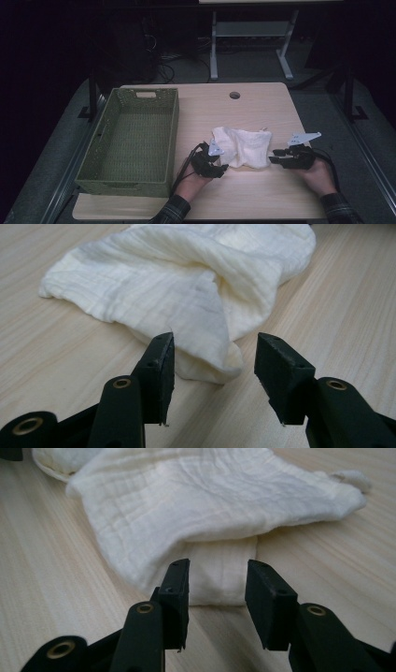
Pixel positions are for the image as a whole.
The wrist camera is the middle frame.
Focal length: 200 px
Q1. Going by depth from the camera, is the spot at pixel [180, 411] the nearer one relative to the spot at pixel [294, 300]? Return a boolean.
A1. True

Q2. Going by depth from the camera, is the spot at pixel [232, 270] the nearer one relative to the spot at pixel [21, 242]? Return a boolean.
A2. True

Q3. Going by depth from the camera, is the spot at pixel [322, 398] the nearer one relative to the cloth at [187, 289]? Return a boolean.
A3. True

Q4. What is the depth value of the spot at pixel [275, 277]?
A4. Approximately 0.126 meters.

